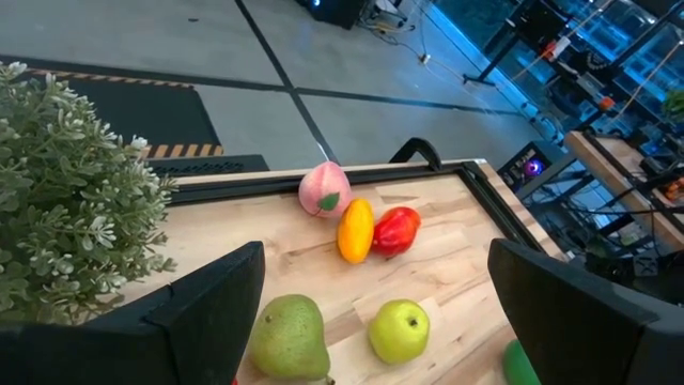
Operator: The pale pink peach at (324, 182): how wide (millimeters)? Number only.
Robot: 75
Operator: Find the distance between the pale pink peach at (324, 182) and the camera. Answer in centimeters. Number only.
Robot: 49.6
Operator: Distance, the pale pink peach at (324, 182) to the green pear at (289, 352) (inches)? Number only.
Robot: 9.4
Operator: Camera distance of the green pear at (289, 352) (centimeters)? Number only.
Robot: 32.6
